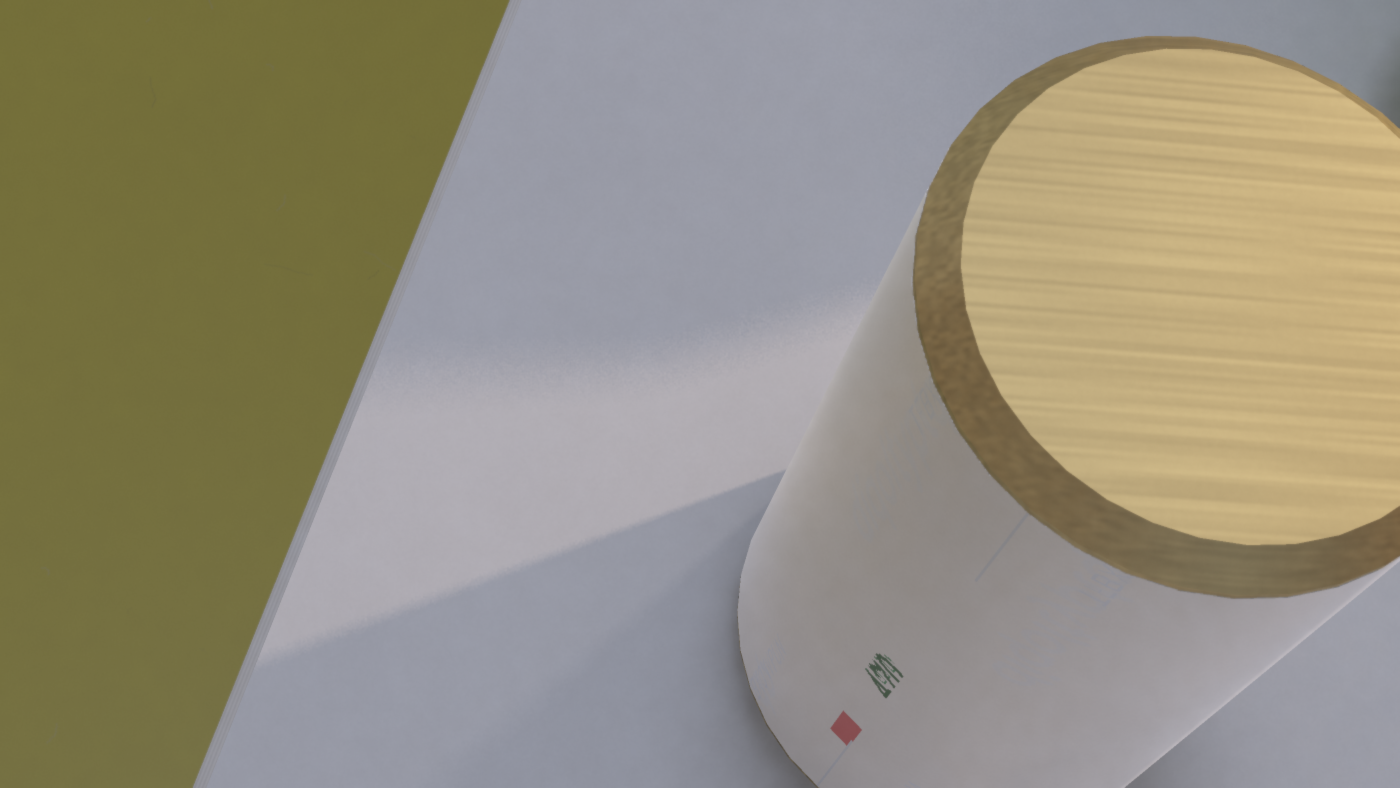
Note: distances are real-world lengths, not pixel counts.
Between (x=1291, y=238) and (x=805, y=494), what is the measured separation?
7.7cm

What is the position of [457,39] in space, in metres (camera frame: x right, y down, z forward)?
(-0.114, -0.167, 1.202)

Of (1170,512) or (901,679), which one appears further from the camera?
(901,679)

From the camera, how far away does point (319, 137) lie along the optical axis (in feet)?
3.84

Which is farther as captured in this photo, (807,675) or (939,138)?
(939,138)

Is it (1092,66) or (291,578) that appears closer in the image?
(1092,66)

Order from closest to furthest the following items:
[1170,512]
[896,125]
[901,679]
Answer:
[1170,512], [901,679], [896,125]

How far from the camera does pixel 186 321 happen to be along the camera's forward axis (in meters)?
1.13

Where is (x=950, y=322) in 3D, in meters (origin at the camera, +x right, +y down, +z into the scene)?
(0.026, -0.007, 0.265)

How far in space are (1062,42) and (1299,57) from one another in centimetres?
4.1

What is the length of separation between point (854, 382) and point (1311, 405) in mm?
56

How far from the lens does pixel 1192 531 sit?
0.847ft

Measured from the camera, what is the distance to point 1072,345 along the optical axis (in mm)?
264

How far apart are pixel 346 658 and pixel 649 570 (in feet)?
0.15

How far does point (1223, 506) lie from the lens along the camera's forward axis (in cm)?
26.0

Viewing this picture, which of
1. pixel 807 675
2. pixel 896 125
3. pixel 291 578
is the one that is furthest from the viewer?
pixel 896 125

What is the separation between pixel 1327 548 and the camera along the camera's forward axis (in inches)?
10.26

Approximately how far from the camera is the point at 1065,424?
0.26 m

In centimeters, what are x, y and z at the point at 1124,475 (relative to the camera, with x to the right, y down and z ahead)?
(4.3, 0.8, 25.9)

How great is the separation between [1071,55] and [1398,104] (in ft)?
0.55

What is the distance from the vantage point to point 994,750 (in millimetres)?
320

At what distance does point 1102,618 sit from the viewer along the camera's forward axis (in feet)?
0.90

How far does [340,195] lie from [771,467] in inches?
31.49
